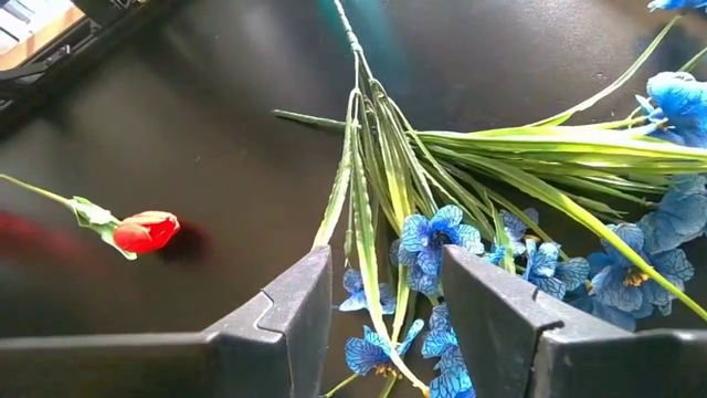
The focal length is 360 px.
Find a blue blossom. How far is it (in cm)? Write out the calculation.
Position in the image: (570, 271)
Edges: (527, 255), (581, 284)
Apparent size = √((581 − 527)² + (284 − 255)²) = 61 px
Physical size ≈ 2.6 cm
Distance = focal length × physical size / apparent size = 360 × 2.6 / 61 = 15.3 cm
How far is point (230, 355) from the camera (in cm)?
3.7
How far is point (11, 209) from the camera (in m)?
0.359
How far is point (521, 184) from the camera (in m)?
0.185
